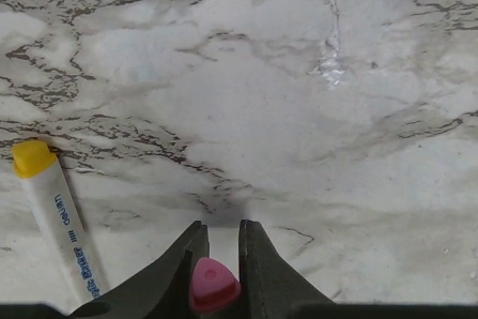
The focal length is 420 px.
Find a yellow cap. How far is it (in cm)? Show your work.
Pixel: (32, 156)
Opposite edges: (28, 140), (38, 173)
Apparent size = √((38 - 28)² + (173 - 140)²) = 34 px
True size ≈ 1.1 cm
Distance from the camera = focal length × true size / apparent size = 420 × 1.1 / 34 = 13.6 cm
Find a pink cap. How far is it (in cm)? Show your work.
Pixel: (215, 289)
Opposite edges: (214, 260), (214, 310)
Apparent size = 310 - 260 = 50 px
True size ≈ 1.3 cm
Distance from the camera = focal length × true size / apparent size = 420 × 1.3 / 50 = 10.9 cm
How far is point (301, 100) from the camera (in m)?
0.129
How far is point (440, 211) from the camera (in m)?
0.160
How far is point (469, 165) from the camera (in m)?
0.148
